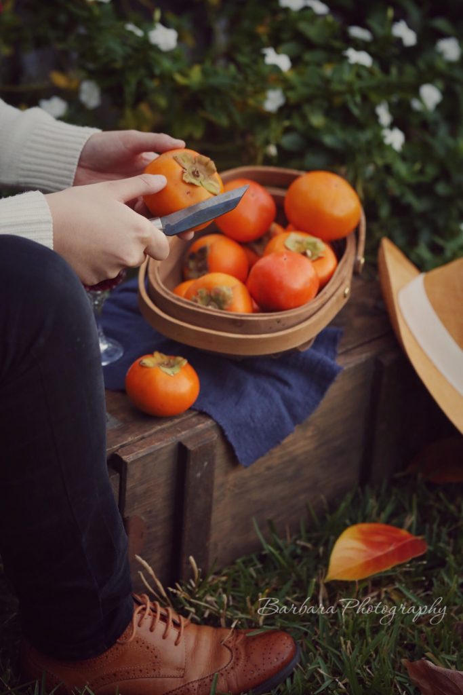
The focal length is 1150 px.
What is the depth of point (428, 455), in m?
1.44
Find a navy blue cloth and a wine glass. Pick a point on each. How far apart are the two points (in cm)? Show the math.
Navy blue cloth: pixel (231, 381), depth ≈ 123.3 cm
Wine glass: pixel (97, 305), depth ≈ 125.1 cm
Gap in the image plane ≈ 16.7 cm
Depth gap = 125.1 - 123.3 = 1.8 cm
Straight-line distance = sqrt(gap in the image plane^2 + depth gap^2) = sqrt(16.7^2 + 1.8^2) = 16.8 cm
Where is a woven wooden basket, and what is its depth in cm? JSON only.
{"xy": [245, 325], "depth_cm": 117.5}
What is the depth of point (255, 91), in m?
1.63
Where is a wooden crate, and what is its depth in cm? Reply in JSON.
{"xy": [279, 484], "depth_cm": 129.4}
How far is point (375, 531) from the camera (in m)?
1.30
